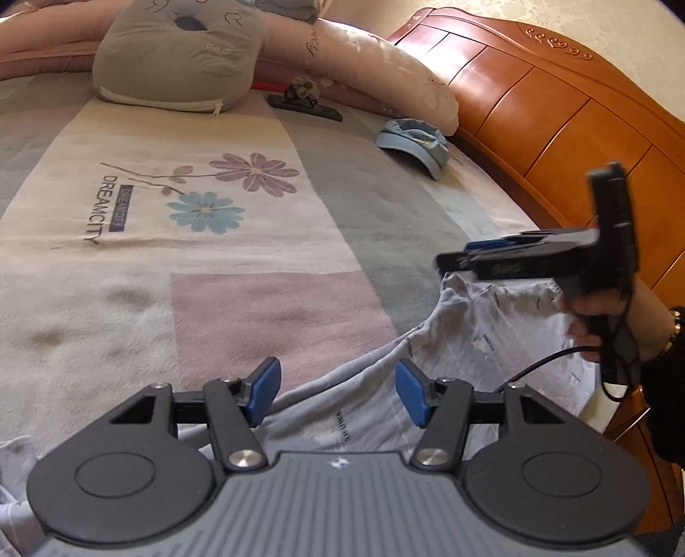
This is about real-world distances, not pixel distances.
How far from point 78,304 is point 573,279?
1.121ft

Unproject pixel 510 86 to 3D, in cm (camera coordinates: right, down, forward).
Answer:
(60.7, -71.8, 84.1)

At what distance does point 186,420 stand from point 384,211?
1.186 ft

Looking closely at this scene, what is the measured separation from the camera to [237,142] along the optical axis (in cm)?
38.7

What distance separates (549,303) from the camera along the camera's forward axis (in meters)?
0.41

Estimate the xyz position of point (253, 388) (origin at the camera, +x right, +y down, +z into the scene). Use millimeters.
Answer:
(-30, 35, 106)

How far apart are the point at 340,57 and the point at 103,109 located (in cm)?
55.9

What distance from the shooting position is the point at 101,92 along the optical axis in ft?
1.07

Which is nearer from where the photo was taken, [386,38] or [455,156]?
[455,156]

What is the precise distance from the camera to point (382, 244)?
347 mm

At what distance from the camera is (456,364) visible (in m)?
0.26

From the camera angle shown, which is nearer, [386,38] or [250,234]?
[250,234]

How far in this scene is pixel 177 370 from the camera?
166 millimetres

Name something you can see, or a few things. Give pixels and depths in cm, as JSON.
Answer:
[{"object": "patchwork bed", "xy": [257, 257], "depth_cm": 25.8}]

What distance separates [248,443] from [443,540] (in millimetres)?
48

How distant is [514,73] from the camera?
828mm

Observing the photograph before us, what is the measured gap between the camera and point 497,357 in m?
0.29

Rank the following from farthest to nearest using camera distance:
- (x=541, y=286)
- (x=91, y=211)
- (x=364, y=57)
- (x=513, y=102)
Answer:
(x=513, y=102) → (x=364, y=57) → (x=541, y=286) → (x=91, y=211)
